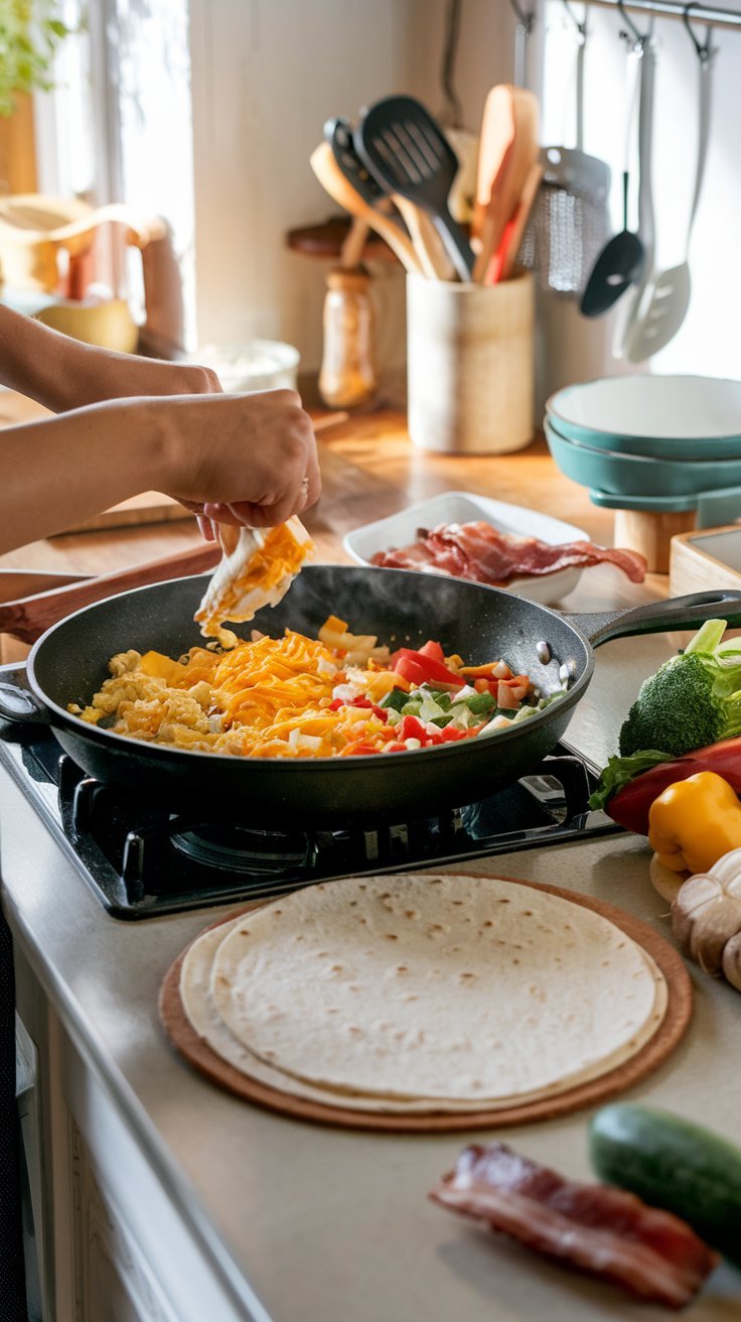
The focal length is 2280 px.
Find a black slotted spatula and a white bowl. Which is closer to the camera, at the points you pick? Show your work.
Black slotted spatula: at (415, 165), depth ≈ 218.5 cm
White bowl: at (473, 513), depth ≈ 198.5 cm
Compare the depths: 198.5 < 218.5
Answer: white bowl
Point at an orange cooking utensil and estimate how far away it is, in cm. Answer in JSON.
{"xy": [502, 165], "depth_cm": 218.2}
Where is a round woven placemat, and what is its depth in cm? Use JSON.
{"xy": [461, 1119], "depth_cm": 123.2}
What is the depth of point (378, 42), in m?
2.48
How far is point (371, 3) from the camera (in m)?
2.45
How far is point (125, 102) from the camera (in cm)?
257.7
